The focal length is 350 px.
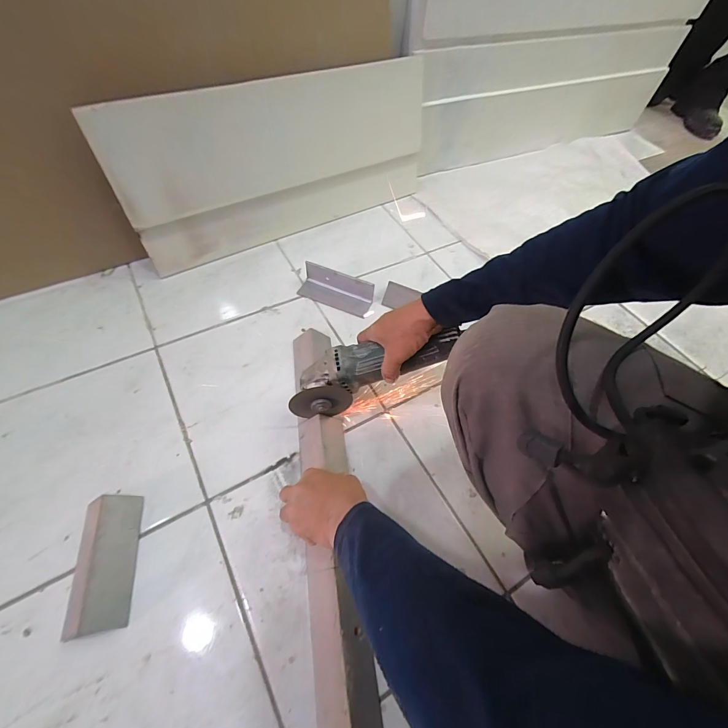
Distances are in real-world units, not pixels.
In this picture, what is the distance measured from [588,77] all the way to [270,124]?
888mm

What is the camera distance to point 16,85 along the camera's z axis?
2.044 feet

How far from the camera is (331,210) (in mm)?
840

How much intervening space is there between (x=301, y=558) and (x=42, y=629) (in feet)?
0.990

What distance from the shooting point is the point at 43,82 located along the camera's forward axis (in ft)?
2.077

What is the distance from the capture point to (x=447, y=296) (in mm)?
420

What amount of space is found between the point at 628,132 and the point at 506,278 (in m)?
1.226

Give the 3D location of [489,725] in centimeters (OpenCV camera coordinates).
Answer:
(4.7, 13.7, 13.3)

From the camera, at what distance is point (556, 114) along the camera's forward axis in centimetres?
99.8

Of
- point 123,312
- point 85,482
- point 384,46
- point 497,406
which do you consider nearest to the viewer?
point 497,406

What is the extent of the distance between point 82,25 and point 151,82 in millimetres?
117

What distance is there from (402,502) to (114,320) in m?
0.616

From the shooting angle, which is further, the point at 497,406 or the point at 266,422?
the point at 266,422

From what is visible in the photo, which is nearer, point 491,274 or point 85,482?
point 491,274

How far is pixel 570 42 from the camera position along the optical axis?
86.0cm

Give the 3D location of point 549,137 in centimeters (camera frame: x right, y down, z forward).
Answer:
(55.2, -67.5, 105.4)

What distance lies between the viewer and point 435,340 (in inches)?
19.05

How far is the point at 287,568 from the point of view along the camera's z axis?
18.16 inches

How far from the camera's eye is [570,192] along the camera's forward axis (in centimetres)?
90.3

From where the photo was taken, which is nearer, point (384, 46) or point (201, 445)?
point (201, 445)

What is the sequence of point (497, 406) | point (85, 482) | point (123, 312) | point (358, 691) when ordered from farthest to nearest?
1. point (123, 312)
2. point (85, 482)
3. point (358, 691)
4. point (497, 406)

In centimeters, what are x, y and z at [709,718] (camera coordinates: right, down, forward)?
(11.6, 11.9, 11.9)

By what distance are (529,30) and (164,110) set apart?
0.802 meters
